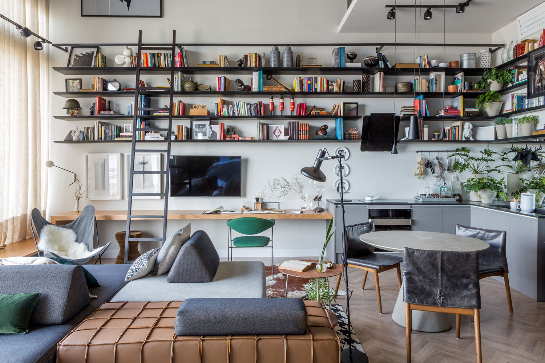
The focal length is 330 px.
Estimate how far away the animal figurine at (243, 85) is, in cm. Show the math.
Endpoints: (235, 90), (251, 90)
Real size ~ 22.6 cm
Size in the image = 251 - 235 = 16 px
Depth = focal length * real size / size in the image = 330 * 22.6 / 16 = 466.1 cm
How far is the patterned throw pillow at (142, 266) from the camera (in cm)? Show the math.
Endpoints: (159, 247), (127, 281)
Real size ~ 37.6 cm
Size in the image = sqrt((159 - 127)**2 + (281 - 247)**2) = 47 px
Depth = focal length * real size / size in the image = 330 * 37.6 / 47 = 264.0 cm
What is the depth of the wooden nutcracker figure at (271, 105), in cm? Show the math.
Endpoints: (271, 95), (272, 115)
Real size ~ 28.9 cm
Size in the image = sqrt((272 - 271)**2 + (115 - 95)**2) = 20 px
Depth = focal length * real size / size in the image = 330 * 28.9 / 20 = 476.9 cm
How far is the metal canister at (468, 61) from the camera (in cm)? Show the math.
Endpoints: (459, 60), (475, 60)
Real size ~ 23.0 cm
Size in the image = 475 - 459 = 16 px
Depth = focal length * real size / size in the image = 330 * 23.0 / 16 = 474.4 cm
